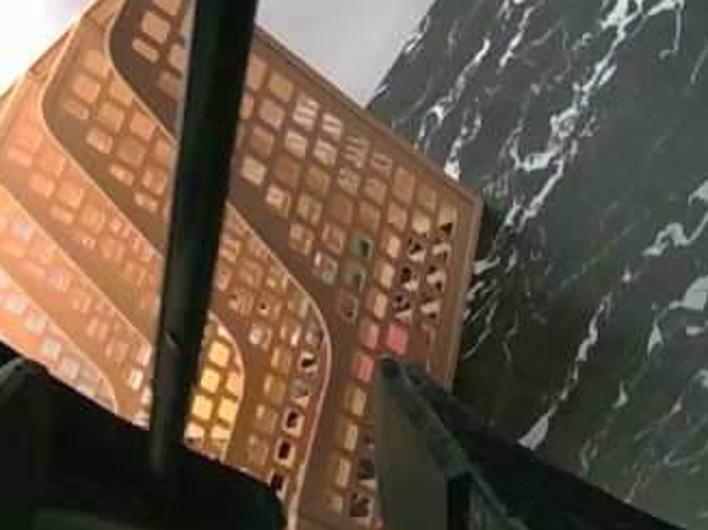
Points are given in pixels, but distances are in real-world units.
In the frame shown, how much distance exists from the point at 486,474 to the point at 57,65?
0.493 m

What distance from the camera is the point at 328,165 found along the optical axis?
1.805ft

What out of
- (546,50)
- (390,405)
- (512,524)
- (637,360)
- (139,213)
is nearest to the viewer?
(512,524)

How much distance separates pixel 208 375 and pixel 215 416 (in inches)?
1.20

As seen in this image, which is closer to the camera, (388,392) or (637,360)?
(388,392)

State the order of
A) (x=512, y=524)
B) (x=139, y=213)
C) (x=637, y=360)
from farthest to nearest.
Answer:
(x=139, y=213) → (x=637, y=360) → (x=512, y=524)

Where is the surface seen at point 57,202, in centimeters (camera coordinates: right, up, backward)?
(-19.4, 4.1, -59.7)

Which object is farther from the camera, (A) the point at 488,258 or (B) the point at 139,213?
(A) the point at 488,258

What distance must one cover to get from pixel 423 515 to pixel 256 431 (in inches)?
18.18

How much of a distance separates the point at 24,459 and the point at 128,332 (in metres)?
0.562

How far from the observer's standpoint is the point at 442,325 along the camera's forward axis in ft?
1.911

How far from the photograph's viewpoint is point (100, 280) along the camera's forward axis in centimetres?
60.6

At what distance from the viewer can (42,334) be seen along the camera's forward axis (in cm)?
70.1

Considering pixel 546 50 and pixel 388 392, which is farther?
pixel 546 50

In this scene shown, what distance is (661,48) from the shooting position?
23.17 inches

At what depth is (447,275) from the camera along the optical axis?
0.599 meters

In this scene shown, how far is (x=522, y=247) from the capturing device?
588mm

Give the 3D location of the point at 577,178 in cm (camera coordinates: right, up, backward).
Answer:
(13.2, 5.2, -58.3)

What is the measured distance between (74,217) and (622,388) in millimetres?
351

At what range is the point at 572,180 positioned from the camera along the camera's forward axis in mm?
588

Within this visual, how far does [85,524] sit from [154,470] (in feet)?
0.060

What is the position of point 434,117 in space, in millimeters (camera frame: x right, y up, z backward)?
(60, 115, -747)

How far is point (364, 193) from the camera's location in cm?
56.8
